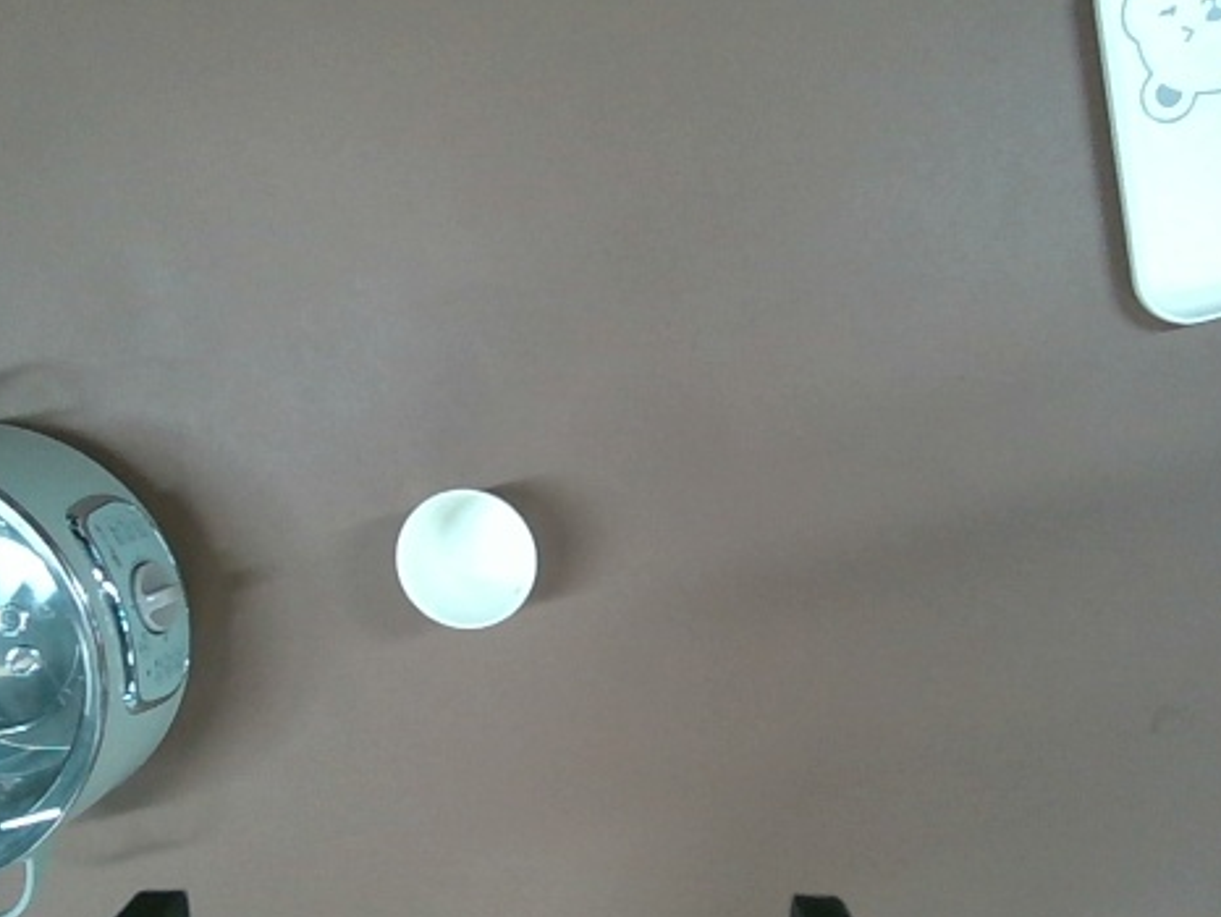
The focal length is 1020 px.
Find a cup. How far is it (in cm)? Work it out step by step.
Location: (467, 556)
Opposite edges: (396, 558), (535, 558)
Span in pixels = 535 - 396 = 139 px
Physical span ≈ 7.8 cm
Depth = focal length × physical span / span in pixels = 1020 × 7.8 / 139 = 57.2 cm
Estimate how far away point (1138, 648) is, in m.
0.642
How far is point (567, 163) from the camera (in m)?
0.598
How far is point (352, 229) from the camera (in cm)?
60.7
